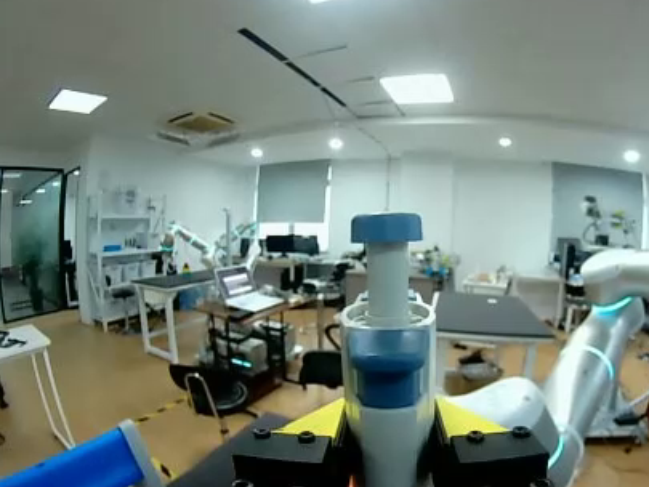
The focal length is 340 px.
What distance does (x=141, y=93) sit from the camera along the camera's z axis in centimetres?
288.9

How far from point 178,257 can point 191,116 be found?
2.175 m

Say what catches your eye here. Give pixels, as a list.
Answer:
- pipette [388, 404]

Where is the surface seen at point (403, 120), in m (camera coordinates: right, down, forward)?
(0.850, -1.423, 3.662)

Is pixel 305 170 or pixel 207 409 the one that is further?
pixel 305 170

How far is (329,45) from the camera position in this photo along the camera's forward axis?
7.431 ft

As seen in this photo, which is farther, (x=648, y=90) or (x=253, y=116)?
(x=253, y=116)

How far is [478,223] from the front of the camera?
479.3 cm

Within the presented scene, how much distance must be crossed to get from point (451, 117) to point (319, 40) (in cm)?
189.7

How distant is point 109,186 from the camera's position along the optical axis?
4171mm

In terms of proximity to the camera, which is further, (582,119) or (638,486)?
(582,119)

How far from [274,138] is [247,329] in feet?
8.700

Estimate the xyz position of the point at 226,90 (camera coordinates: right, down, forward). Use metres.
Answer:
(-1.032, -1.532, 3.094)

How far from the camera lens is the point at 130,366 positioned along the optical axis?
9.128 feet

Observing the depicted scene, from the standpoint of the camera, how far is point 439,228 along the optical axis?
195.66 inches

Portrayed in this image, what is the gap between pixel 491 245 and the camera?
4.717 m

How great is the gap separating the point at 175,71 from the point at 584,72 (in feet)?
11.070

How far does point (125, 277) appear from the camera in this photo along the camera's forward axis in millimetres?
4146
